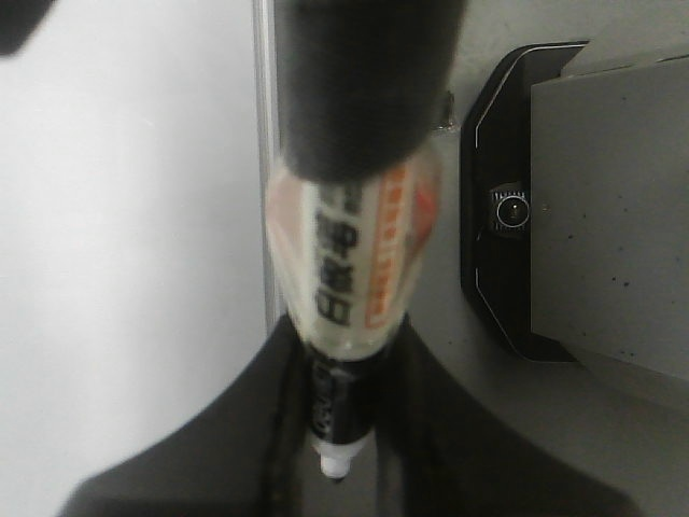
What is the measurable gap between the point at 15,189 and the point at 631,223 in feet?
1.847

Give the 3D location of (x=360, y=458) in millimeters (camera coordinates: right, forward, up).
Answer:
(5, 189, -80)

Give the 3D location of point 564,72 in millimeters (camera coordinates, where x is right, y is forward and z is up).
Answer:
(349, 847, 258)

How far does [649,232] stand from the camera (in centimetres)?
54.3

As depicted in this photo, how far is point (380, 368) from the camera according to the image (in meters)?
0.099

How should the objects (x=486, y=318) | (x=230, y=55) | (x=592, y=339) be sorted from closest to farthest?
(x=230, y=55)
(x=592, y=339)
(x=486, y=318)

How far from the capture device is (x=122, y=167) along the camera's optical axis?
0.898 feet

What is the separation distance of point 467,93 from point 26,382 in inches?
35.97

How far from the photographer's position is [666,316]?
1.718 ft

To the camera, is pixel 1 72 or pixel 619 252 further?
pixel 619 252

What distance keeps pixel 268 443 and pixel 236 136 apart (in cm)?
27.5

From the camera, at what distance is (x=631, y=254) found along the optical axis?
572 millimetres

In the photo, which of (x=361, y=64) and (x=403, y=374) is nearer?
(x=361, y=64)

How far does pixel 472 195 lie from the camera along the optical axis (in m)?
0.924

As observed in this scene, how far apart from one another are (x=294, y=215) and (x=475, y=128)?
901 millimetres

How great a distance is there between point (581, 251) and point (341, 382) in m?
0.641

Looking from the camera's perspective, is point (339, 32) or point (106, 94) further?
point (106, 94)

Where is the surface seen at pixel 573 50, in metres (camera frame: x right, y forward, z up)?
(0.367, 0.856, 0.297)

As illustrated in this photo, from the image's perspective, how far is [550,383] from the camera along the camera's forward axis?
3.342 feet

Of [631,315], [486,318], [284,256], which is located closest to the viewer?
[284,256]

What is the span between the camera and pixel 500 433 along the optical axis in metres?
0.078

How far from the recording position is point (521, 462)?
0.070m

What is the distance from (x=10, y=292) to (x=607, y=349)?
0.600 m
